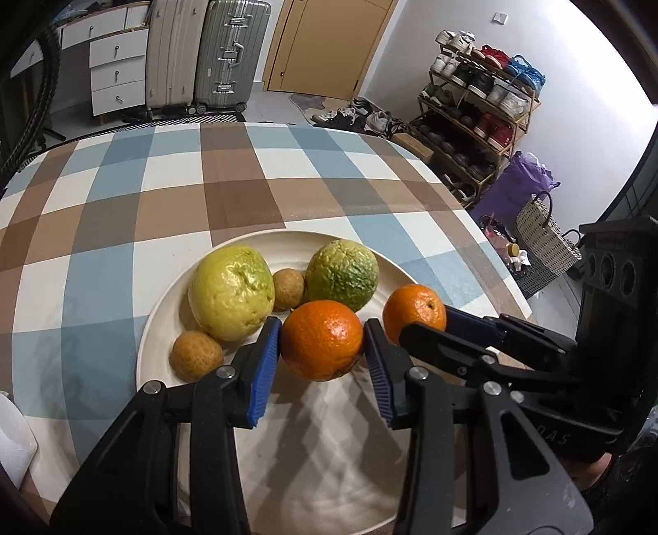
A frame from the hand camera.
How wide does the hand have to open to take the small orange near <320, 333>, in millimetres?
37 mm

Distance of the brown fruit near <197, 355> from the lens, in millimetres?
106 mm

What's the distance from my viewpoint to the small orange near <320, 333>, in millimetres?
102 mm

